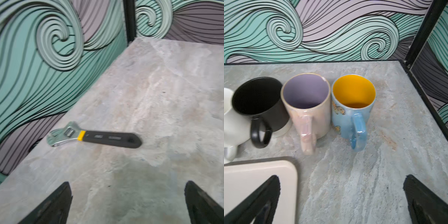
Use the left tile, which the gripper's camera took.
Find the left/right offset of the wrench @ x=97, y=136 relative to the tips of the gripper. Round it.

0.04 meters left

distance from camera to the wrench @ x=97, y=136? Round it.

0.20 meters

